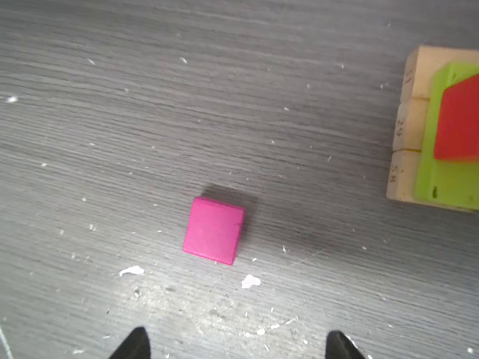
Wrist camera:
Would the test x < width / 2 evaluate to true for the green block @ (x=459, y=184)?
(A) yes (B) no
=> (B)
To pass between the green block @ (x=459, y=184) and the pink cube @ (x=217, y=219) without going around either, which side of the pink cube @ (x=217, y=219) should the fingers skim past, right or left?
(A) right (B) left
=> (A)
